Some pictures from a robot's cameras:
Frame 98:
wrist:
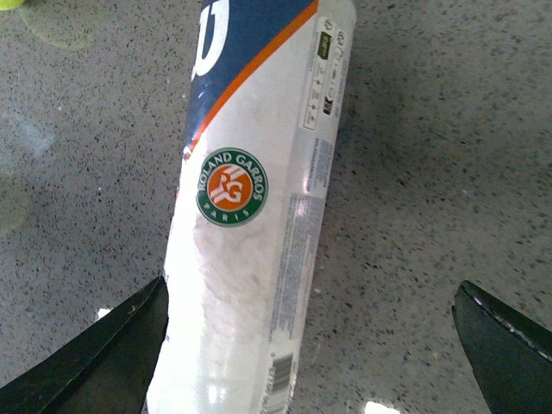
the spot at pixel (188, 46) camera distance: 9.0 inches.
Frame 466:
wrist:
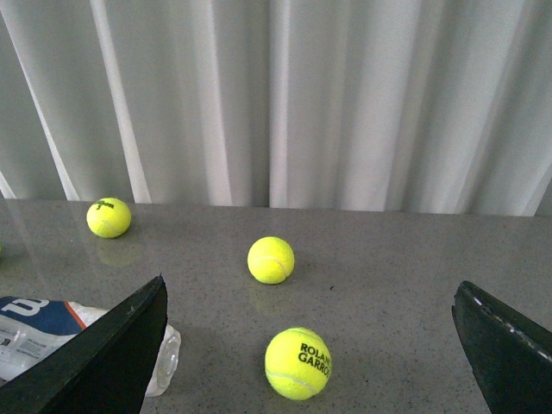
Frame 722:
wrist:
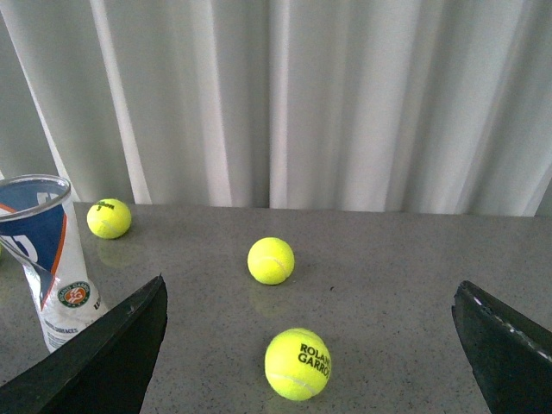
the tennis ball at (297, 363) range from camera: 13.0 inches.
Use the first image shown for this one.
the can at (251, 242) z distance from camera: 5.3 inches.
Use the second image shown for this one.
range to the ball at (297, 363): 13.0 inches.
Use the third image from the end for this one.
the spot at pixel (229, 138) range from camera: 5.2 inches.
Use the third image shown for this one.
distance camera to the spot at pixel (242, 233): 24.8 inches.
